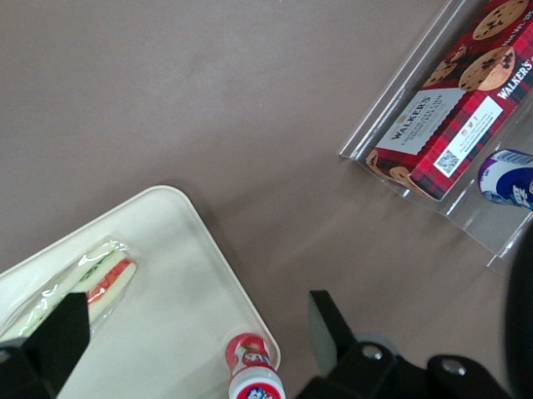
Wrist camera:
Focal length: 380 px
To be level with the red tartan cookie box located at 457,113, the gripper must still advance 16.6 cm.
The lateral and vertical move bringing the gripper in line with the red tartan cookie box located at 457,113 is 20.1 cm right and 7.7 cm up.
